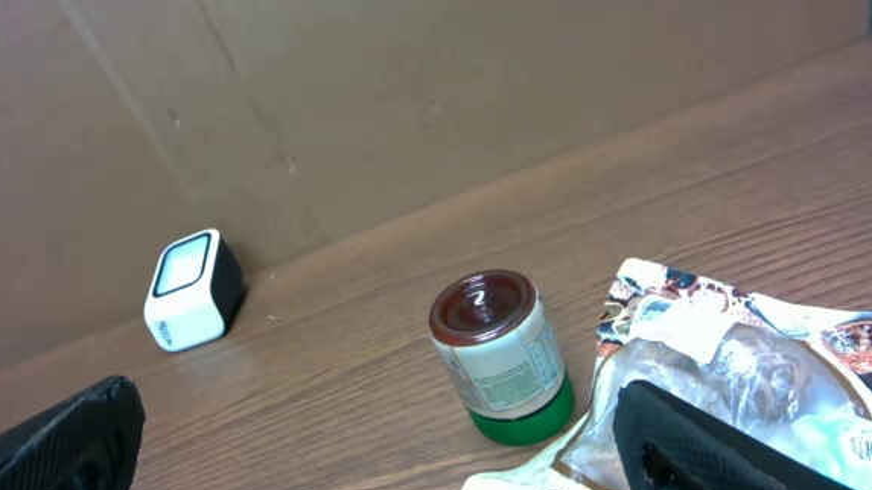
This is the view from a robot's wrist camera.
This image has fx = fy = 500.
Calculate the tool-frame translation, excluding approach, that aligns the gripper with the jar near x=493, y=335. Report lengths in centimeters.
Right: 5.5cm, down: 8.5cm.

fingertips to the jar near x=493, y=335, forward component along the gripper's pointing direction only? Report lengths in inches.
5.2in.

